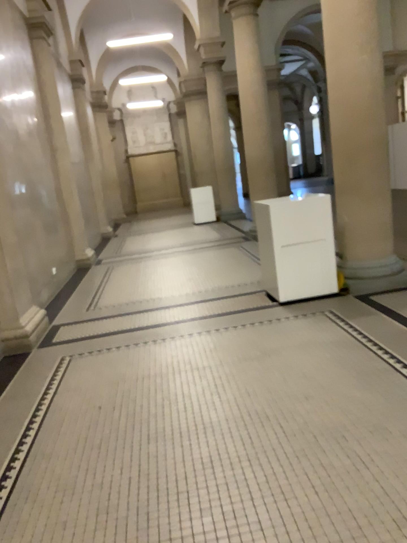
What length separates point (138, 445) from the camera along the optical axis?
8.00ft

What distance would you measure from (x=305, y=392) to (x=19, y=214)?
338 centimetres

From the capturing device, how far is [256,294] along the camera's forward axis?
190 inches

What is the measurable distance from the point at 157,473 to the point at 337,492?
831 mm

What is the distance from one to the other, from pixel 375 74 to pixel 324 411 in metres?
3.26

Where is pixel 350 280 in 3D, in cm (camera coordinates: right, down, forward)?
(148, 10, 467)

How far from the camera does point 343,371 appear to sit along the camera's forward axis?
2934 mm

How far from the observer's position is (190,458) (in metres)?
2.27

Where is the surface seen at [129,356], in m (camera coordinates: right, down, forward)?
(-0.61, 0.70, 3.71)

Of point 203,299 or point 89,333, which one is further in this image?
point 203,299

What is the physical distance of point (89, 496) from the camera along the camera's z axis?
2096 millimetres

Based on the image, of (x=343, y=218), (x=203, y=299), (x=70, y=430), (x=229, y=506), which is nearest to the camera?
(x=229, y=506)

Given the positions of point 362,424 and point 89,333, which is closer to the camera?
point 362,424

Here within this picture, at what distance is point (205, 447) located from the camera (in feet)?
7.66

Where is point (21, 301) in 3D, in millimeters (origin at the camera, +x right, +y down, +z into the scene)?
(-1764, 301, 4410)

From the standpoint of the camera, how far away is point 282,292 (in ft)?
14.7

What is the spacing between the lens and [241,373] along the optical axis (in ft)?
10.2

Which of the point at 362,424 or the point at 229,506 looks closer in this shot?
the point at 229,506

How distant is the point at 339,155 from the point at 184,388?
108 inches

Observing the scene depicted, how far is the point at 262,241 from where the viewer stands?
4559 millimetres

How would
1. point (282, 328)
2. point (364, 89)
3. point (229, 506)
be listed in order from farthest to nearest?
1. point (364, 89)
2. point (282, 328)
3. point (229, 506)

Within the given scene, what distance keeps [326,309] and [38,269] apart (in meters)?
3.06

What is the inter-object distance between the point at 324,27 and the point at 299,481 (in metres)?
3.99
